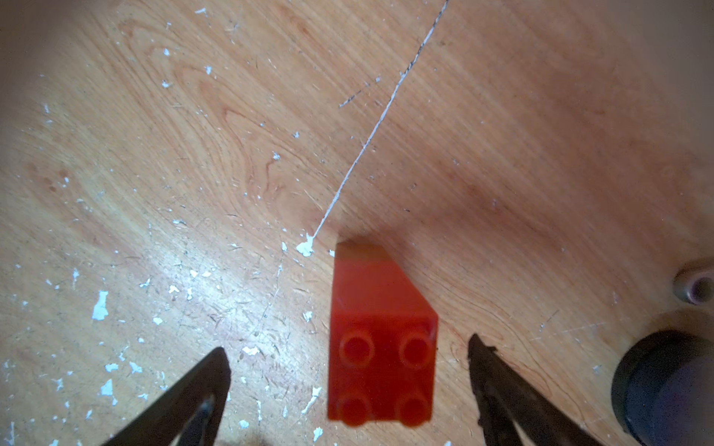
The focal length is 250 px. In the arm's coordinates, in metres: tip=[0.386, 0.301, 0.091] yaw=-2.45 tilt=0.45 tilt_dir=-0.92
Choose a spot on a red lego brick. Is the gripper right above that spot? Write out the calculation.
Red lego brick: pixel (383, 348)
Where the gripper would land: (351, 359)
Gap right in the picture ≈ 0.009 m
Gap up in the picture ≈ 0.016 m
Picture right, in the arm's axes = (cos(yaw), sin(yaw)) = (cos(-2.45), sin(-2.45)) = (-0.770, -0.638)
Picture up, in the arm's axes = (-sin(yaw), cos(yaw)) = (0.638, -0.770)
Move = gap right × picture right + gap up × picture up = 0.009 × (-0.770, -0.638) + 0.016 × (0.638, -0.770) = (0.003, -0.018) m
New position = tip + move = (0.386, 0.301) + (0.003, -0.018) = (0.389, 0.283) m
Length of the move = √(0.003² + (-0.018)²) = 0.018 m
Lined up (within 0.02 m)? 0.018 < 0.02, so yes
